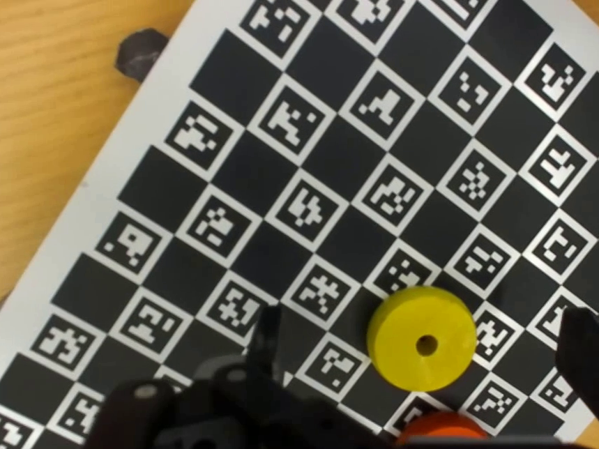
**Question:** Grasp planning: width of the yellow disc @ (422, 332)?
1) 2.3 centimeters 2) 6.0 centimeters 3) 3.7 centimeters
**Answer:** 3) 3.7 centimeters

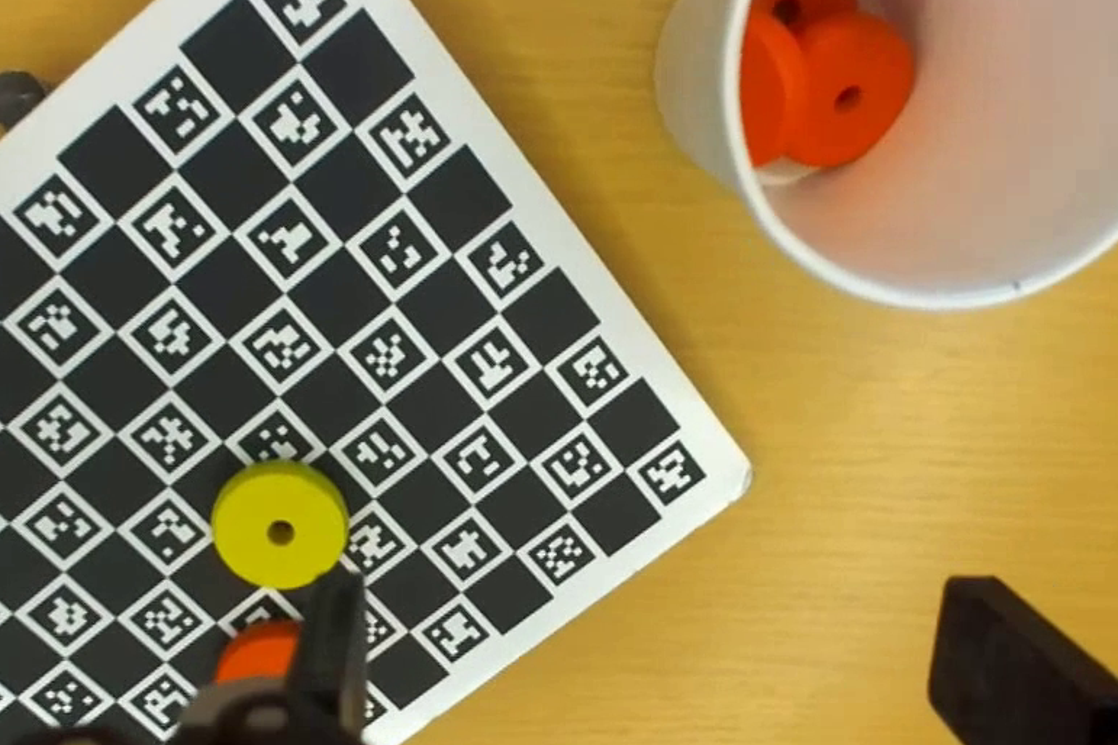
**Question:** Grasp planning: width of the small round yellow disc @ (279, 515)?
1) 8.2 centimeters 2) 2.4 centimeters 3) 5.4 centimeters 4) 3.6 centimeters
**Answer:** 4) 3.6 centimeters

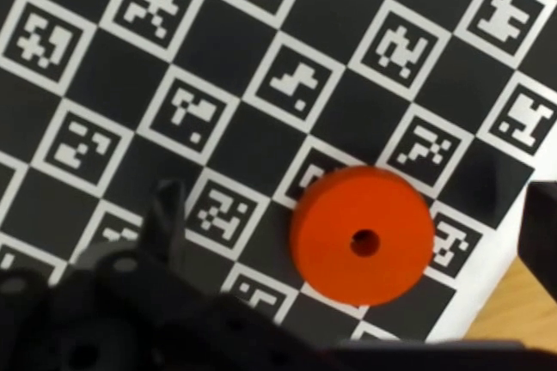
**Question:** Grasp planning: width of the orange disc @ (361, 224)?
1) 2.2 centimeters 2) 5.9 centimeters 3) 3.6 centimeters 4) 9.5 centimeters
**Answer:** 3) 3.6 centimeters

